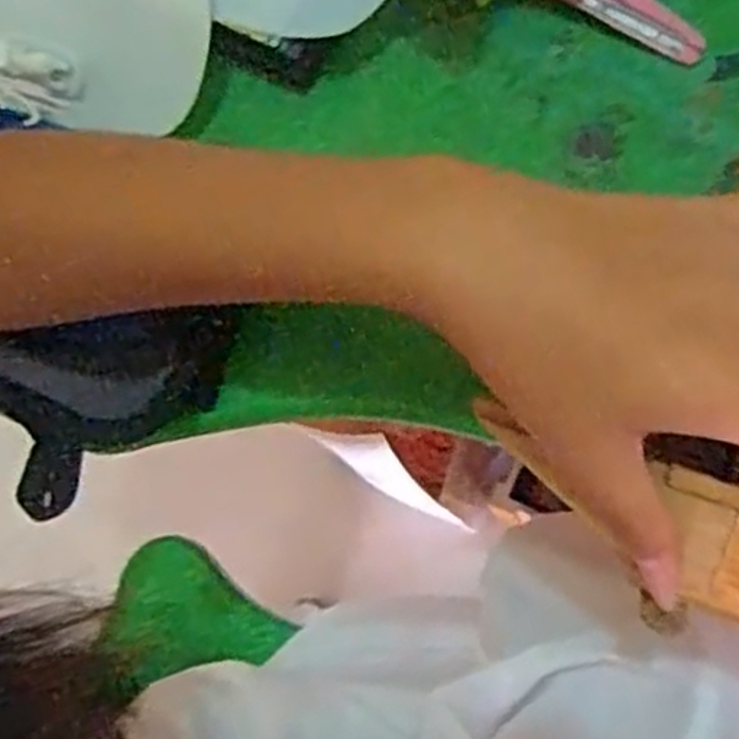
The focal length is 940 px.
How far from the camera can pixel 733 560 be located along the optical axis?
265 millimetres

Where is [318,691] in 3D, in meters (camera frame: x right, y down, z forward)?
(-0.022, 0.161, 0.498)

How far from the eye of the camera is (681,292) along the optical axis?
0.243 metres

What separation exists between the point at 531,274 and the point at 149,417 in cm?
17.9

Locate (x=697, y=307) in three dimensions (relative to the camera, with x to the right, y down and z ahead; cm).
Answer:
(8.9, -1.7, 24.4)

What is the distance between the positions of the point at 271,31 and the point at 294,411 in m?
0.149

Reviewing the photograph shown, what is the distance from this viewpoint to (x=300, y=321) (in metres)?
0.352

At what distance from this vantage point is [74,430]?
0.360m

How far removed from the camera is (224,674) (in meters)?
0.533

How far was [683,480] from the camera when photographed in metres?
0.271

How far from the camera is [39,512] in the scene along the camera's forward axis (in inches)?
14.28

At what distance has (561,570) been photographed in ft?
1.496

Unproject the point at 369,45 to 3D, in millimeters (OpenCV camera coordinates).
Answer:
(1, -134, 387)

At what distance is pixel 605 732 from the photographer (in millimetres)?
379
